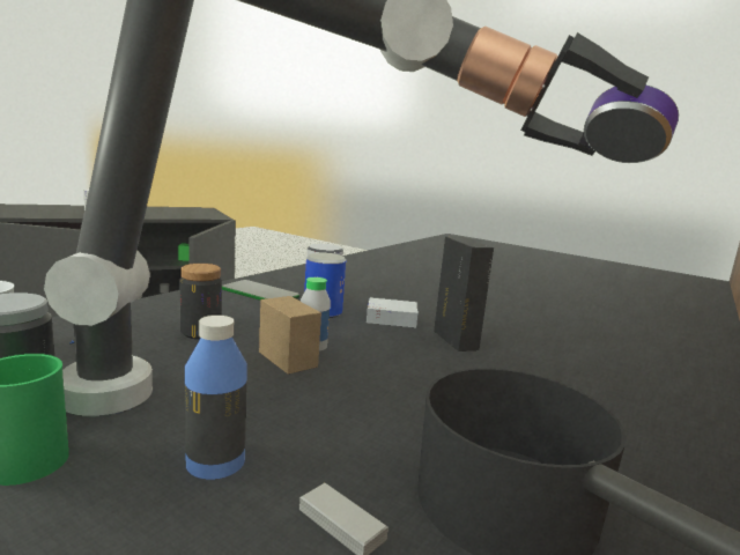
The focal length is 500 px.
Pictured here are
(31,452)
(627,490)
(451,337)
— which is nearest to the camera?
(627,490)

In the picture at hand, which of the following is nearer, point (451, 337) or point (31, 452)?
point (31, 452)

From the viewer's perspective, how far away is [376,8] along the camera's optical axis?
0.52 meters

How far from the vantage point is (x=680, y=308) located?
1.21m

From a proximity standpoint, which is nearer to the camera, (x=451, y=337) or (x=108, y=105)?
(x=108, y=105)

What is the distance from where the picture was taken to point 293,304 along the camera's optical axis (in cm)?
72.0

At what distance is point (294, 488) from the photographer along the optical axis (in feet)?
1.51

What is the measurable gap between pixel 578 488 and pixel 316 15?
494 millimetres

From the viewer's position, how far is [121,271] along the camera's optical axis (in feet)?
1.75

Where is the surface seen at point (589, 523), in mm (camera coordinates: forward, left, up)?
(390, -171, -192)

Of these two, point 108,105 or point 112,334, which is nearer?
point 108,105

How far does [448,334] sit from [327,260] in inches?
9.81

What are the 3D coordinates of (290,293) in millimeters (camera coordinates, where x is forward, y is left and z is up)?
(1036, 164, -32)

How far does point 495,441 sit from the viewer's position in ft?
1.78

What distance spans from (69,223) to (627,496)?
2.00 meters

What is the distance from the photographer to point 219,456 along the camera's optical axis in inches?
18.09

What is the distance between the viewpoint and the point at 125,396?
55.5 centimetres

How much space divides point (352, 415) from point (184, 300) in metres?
0.34

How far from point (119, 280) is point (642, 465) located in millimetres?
594

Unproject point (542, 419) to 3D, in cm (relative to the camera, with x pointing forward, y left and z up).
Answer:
(52.0, -18.0, -14.7)

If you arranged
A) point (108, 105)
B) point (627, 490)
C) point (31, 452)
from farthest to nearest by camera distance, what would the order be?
point (108, 105), point (31, 452), point (627, 490)

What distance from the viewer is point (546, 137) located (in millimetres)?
580
